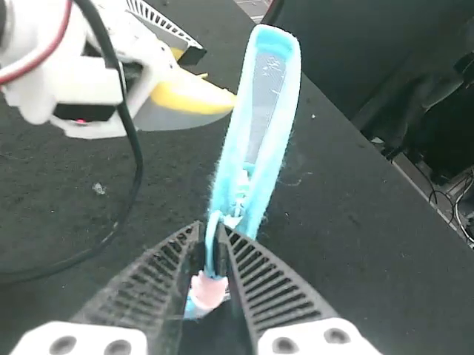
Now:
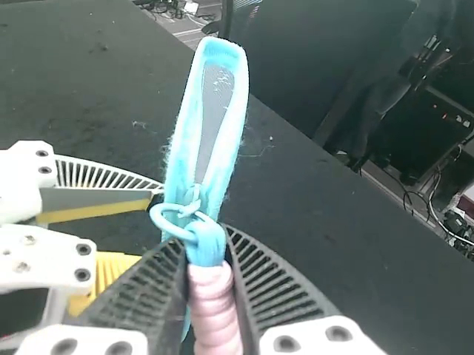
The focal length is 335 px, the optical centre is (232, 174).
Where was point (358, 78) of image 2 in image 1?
[411, 68]
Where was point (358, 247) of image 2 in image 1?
[380, 233]
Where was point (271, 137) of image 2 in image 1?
[313, 116]
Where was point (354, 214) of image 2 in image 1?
[382, 202]
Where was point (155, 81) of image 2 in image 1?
[210, 44]
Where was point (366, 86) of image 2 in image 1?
[417, 77]
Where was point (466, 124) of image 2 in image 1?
out of view
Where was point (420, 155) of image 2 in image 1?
[456, 156]
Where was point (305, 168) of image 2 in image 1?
[342, 150]
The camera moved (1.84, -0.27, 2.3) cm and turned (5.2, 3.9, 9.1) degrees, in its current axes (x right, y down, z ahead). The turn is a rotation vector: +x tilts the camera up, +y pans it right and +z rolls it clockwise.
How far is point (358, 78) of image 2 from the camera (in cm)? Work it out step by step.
Match in image 1: (411, 68)
Lens distortion: small
Corrected for the turn = (411, 68) rotated by (-5.2, -3.9, -9.1) degrees = (363, 80)
Parallax in x = 363 - 358 = 5 px, too small to triangulate
Depth ≈ 67.0 cm
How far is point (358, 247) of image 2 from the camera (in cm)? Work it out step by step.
Match in image 1: (380, 233)
Lens distortion: small
Corrected for the turn = (380, 233) rotated by (-5.2, -3.9, -9.1) degrees = (365, 240)
Parallax in x = 365 - 358 = 7 px, too small to triangulate
Depth ≈ 39.4 cm
